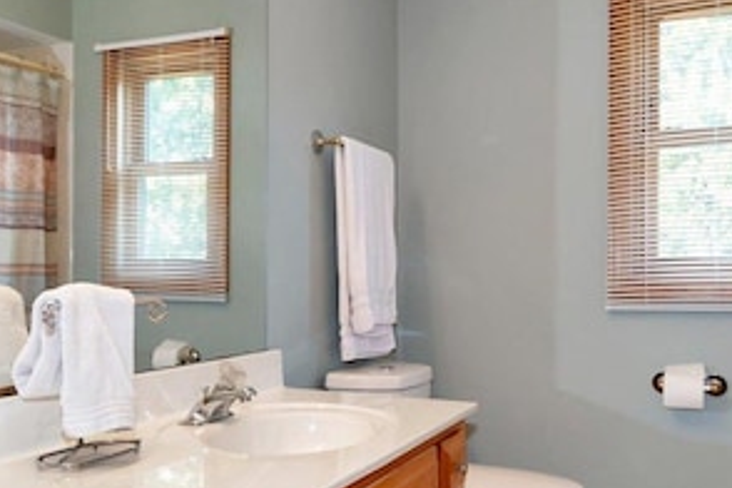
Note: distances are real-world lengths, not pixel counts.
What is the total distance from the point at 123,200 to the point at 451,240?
59.4 inches

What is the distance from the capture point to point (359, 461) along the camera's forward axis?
132 cm

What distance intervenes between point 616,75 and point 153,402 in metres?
1.85

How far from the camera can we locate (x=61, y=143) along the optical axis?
144 cm

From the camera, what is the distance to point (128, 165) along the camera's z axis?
1.60m

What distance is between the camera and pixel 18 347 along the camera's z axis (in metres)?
1.30

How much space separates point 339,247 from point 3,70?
1.19 m

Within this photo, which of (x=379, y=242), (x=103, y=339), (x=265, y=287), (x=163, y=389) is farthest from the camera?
(x=379, y=242)

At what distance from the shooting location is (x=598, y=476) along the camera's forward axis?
2.65 metres

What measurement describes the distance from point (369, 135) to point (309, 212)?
1.73 feet

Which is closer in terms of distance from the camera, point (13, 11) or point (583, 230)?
point (13, 11)

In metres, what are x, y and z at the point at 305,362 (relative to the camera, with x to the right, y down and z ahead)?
(-0.18, 0.34, 2.26)

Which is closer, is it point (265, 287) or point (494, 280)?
point (265, 287)

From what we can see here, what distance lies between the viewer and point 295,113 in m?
2.19

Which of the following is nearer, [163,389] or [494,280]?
[163,389]

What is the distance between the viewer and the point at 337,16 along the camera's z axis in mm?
2475

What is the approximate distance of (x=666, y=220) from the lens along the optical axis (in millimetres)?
2569

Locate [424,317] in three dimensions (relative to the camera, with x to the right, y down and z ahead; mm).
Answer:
(210, 271, 2884)

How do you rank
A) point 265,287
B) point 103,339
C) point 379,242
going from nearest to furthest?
point 103,339 → point 265,287 → point 379,242

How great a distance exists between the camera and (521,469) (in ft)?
8.90

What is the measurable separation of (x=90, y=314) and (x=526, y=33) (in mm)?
2023

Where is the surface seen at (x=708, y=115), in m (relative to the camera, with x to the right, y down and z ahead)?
(1.07, -0.40, 2.54)

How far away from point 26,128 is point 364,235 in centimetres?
120
